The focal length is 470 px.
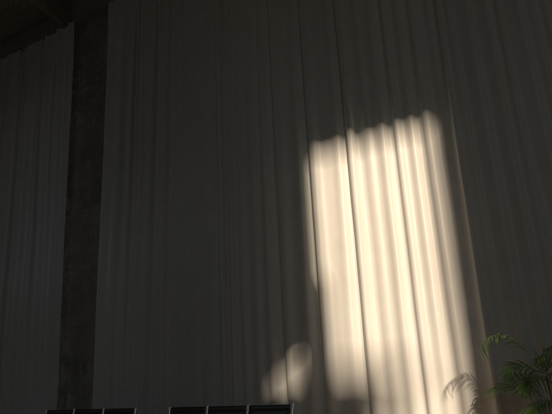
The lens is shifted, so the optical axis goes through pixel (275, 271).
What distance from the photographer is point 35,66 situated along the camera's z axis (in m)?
10.4

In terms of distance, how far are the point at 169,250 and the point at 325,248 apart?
275cm

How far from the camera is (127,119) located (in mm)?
8708

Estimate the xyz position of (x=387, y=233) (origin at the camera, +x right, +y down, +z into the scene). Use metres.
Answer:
(1.45, -0.49, 6.15)

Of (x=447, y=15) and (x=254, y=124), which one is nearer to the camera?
(x=447, y=15)

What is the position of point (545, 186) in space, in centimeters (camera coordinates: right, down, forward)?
(308, -97, 542)

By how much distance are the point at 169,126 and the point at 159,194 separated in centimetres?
124

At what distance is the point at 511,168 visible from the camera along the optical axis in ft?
18.3

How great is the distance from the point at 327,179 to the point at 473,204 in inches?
77.7

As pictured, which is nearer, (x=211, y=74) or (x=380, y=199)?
(x=380, y=199)

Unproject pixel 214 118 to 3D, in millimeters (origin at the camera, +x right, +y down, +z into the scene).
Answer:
(-1009, -2520, 7815)

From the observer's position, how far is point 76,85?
9.86 m

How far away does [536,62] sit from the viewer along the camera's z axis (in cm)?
570

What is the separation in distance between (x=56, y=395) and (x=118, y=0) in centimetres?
771

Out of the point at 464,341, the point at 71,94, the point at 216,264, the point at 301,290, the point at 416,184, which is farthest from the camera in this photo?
the point at 71,94

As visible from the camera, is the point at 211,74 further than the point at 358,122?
Yes

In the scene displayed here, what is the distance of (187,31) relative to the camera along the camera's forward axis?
8.45 meters

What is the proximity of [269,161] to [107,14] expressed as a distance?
18.5ft

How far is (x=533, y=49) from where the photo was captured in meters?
5.74

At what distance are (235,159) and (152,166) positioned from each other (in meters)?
1.66

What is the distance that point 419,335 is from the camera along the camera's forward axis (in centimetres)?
572

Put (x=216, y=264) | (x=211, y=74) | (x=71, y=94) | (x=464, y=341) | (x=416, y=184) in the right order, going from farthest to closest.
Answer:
(x=71, y=94), (x=211, y=74), (x=216, y=264), (x=416, y=184), (x=464, y=341)

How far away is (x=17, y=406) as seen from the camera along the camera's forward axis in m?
8.68
